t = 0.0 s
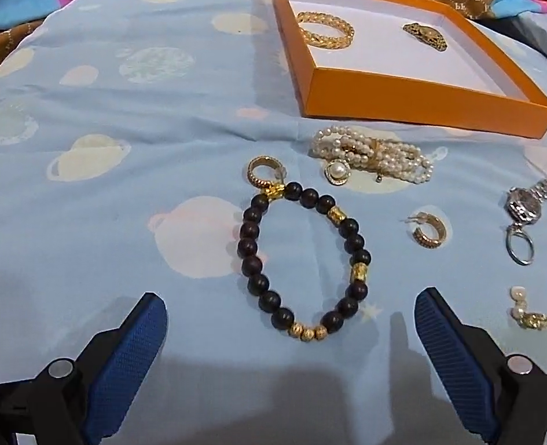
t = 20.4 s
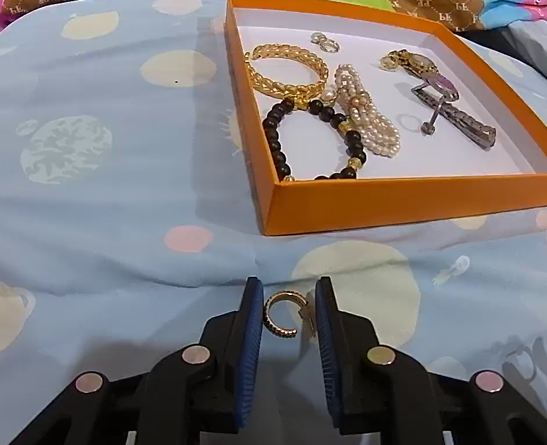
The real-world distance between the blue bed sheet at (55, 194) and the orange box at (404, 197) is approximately 6 inches.
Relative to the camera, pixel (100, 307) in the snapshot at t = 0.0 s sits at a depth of 5 inches.
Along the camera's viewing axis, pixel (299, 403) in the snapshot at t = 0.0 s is 4 inches out.
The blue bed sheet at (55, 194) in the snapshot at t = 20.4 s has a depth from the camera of 6 inches.
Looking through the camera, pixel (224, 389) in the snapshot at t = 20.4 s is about 3 inches away.
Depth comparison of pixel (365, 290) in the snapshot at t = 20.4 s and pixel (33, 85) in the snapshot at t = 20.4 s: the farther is pixel (33, 85) in the snapshot at t = 20.4 s.
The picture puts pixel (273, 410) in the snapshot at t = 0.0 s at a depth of 4 inches.
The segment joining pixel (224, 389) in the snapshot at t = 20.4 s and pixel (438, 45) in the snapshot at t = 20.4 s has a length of 13 inches.
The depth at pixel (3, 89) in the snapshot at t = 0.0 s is 8 inches.
